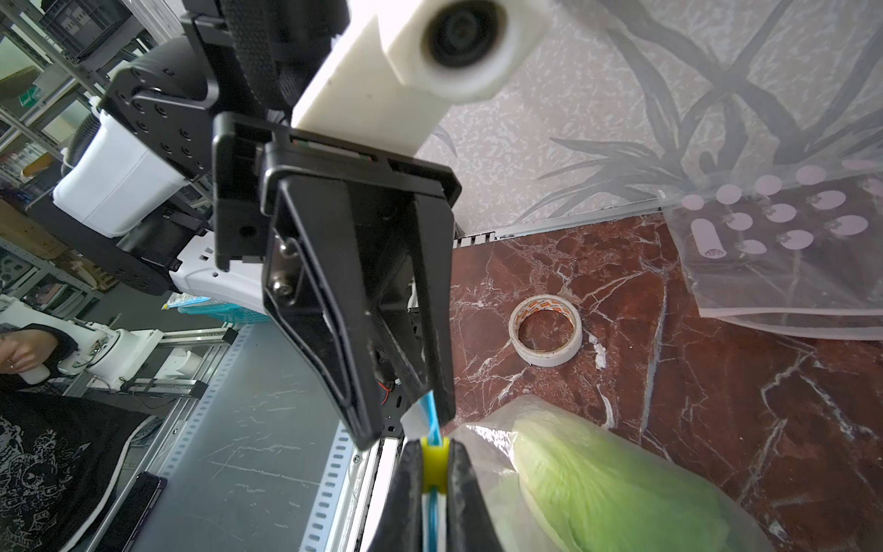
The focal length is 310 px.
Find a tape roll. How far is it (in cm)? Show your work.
Pixel: (547, 359)
Endpoints: (545, 295), (545, 366)
Size in the image = 366 - 295 = 71 px
True size ≈ 9.7 cm
Distance = focal length × true size / size in the image = 310 × 9.7 / 71 = 42.4 cm
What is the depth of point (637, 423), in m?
0.334
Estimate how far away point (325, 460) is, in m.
0.452
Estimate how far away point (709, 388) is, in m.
0.327
